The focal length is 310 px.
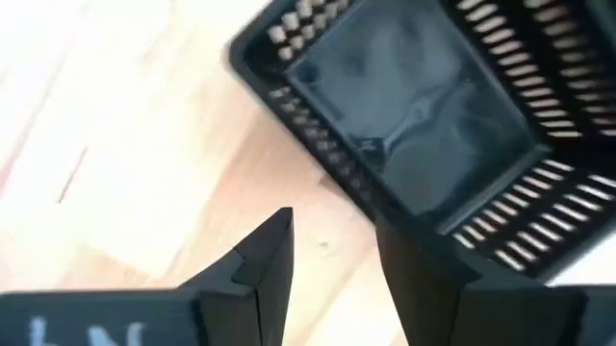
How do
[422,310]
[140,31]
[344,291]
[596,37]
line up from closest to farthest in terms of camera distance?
[422,310] → [596,37] → [140,31] → [344,291]

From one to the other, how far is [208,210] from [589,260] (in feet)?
0.725

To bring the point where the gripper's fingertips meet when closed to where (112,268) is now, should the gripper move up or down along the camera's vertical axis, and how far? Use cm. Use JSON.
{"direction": "down", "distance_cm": 3.2}

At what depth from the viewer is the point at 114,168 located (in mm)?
156

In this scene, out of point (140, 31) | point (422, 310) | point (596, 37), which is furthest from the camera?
point (140, 31)

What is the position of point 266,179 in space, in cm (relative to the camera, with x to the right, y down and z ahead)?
(-2.2, 0.3, 16.2)

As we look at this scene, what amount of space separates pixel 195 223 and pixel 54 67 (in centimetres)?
9.9

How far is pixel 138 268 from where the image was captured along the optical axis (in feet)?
0.547

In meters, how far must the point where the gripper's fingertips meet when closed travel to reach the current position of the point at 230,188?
0.074

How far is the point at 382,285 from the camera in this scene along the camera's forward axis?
17.8 cm

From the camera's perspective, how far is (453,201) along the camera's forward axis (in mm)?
173

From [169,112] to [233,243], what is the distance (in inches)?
2.92

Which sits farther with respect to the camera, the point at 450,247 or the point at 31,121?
the point at 31,121

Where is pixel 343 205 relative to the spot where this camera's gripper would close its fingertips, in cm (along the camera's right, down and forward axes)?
(0.8, -0.2, 5.8)

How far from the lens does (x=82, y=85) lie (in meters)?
0.148

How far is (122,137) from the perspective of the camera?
15.4 centimetres

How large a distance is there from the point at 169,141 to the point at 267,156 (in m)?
0.049

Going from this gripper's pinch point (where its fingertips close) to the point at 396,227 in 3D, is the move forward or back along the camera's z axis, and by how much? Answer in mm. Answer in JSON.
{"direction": "back", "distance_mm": 21}

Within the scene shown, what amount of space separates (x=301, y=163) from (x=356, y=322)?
3.90 inches

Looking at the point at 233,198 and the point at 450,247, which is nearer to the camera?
the point at 450,247

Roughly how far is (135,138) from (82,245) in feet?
0.212

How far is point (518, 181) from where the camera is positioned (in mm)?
168

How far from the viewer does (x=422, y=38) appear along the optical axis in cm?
15.5

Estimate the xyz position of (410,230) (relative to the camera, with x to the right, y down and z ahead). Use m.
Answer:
(0.028, 0.015, 0.086)

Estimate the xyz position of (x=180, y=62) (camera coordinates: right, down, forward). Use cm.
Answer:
(-6.1, -5.3, 14.9)

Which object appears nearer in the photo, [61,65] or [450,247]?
[450,247]

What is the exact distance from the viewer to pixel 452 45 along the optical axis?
0.513 ft
